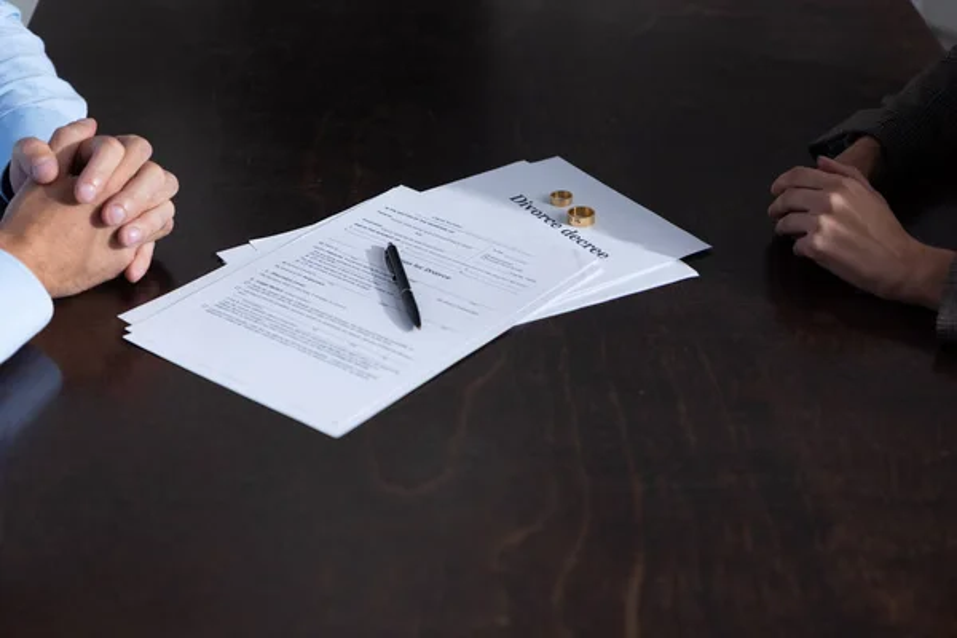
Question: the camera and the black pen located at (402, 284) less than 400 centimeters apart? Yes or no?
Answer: Yes

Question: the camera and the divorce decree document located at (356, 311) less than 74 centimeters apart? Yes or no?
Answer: No

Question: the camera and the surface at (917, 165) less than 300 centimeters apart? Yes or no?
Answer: Yes

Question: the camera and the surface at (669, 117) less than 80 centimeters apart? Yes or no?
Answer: No

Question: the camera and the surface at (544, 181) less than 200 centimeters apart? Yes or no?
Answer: Yes

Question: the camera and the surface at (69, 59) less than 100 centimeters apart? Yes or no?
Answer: No

